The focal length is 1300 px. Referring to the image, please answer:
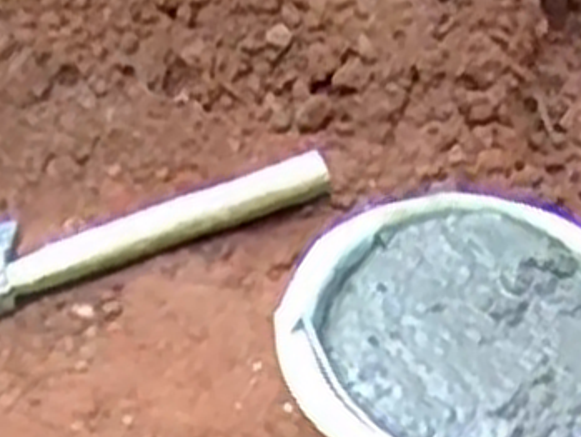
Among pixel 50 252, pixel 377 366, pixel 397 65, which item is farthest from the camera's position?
pixel 397 65

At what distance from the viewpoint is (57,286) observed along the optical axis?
1.093 m

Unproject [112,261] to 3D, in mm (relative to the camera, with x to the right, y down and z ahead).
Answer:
(-147, 36, 1099)

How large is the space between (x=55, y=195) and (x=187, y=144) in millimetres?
122

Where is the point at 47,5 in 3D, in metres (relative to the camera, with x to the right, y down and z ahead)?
(-0.221, -0.193, 1.237)

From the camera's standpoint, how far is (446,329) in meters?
0.845

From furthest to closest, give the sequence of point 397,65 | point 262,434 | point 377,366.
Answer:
1. point 397,65
2. point 262,434
3. point 377,366

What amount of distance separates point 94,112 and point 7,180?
0.097 meters

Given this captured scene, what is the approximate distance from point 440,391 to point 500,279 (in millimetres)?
112

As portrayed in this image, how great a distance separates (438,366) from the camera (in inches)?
32.25

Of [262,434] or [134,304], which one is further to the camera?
[134,304]

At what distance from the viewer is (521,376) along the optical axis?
0.818 meters

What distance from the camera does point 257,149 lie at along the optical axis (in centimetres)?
122.9

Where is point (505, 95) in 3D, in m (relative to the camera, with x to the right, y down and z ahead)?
(0.201, -0.115, 1.217)

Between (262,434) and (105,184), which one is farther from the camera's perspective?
(105,184)

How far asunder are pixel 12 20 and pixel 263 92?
0.236m

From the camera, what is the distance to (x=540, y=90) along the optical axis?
1270mm

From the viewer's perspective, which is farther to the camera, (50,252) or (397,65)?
(397,65)

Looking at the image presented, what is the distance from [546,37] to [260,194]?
1.426 feet

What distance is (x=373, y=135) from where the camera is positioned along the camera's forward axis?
3.940 ft

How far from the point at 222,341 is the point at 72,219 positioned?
19.2 cm

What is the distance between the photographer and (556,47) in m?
1.406

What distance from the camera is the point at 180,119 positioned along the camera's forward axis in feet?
3.969
